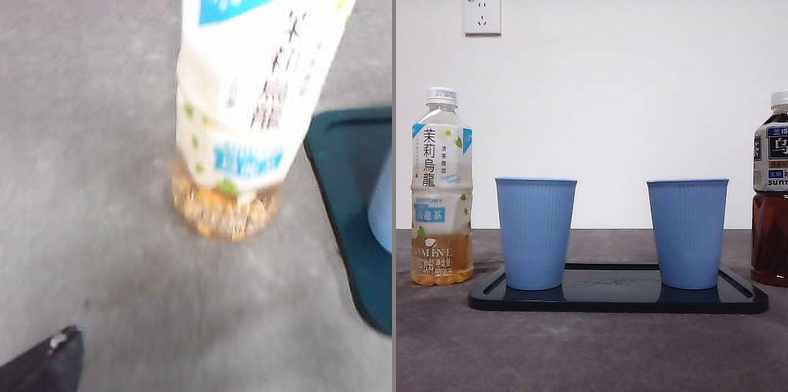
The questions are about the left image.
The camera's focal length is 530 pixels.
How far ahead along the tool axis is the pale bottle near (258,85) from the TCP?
10.4 centimetres
